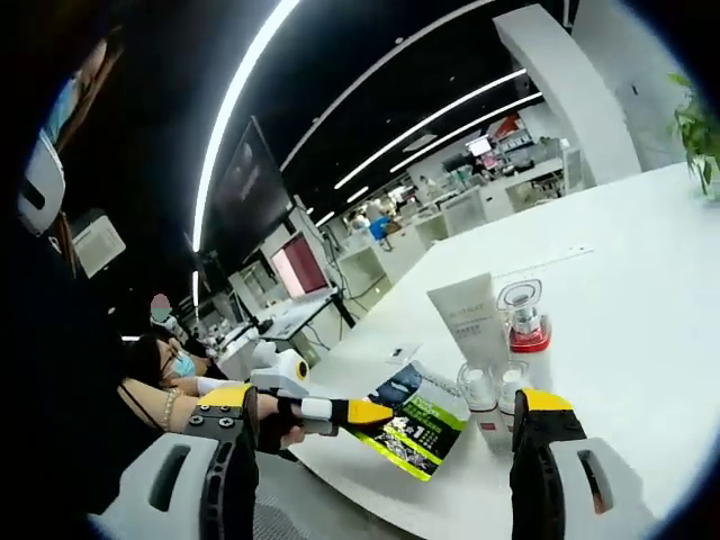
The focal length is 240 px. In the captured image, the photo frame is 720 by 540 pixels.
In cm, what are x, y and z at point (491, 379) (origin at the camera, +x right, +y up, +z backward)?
(9.8, -8.4, -17.0)

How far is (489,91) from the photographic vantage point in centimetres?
338.0

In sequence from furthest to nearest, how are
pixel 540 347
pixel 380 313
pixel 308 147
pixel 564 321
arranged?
pixel 308 147, pixel 380 313, pixel 564 321, pixel 540 347

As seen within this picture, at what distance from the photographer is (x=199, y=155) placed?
1.896 meters

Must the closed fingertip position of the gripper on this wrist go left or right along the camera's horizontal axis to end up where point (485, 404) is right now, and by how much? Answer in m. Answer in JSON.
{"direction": "right", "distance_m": 0.085}

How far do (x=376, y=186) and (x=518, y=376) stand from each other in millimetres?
5919

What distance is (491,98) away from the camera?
366.3cm

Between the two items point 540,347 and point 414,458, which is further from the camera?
point 414,458

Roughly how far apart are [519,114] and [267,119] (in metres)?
5.214

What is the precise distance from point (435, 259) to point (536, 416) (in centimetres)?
98.0

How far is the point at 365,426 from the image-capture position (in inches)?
8.65

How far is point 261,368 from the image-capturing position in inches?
10.65

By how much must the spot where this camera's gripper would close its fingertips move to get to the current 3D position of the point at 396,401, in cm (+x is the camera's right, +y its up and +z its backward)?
(1.4, -8.4, -12.1)

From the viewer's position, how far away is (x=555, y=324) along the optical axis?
0.296 meters

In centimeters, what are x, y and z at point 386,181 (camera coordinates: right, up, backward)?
(28.8, 246.4, -554.5)

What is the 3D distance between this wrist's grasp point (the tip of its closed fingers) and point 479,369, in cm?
9.8

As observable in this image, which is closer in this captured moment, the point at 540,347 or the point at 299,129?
the point at 540,347

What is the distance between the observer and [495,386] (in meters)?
0.163

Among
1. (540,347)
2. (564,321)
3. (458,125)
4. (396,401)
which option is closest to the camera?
(540,347)

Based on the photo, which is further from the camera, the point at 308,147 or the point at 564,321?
the point at 308,147

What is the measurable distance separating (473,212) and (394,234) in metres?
1.263

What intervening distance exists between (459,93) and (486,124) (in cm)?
127.7

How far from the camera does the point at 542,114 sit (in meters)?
3.342

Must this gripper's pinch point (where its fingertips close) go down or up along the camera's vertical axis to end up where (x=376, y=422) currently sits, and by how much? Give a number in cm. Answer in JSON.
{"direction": "down", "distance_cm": 9.5}

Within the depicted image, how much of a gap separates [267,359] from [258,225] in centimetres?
67.9

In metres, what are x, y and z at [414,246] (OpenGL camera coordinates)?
(0.488, 0.413, -2.870)

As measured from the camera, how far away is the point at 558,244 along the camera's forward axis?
49.2 cm
